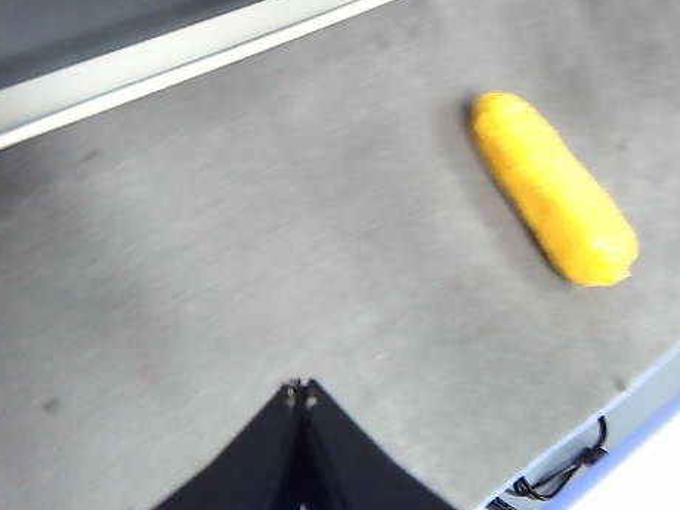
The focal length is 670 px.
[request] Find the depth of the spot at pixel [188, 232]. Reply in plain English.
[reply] Approximately 34.1 cm.
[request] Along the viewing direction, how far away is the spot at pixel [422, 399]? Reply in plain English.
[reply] The camera is 36.3 cm from the spot at pixel [422, 399].
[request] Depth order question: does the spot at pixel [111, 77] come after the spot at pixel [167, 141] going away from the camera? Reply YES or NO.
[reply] NO
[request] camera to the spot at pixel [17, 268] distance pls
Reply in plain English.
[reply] I'd say 30.5 cm.
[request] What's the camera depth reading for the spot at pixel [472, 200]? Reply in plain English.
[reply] The spot at pixel [472, 200] sits about 41.4 cm away.
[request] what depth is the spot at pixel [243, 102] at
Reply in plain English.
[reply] Its depth is about 37.5 cm.
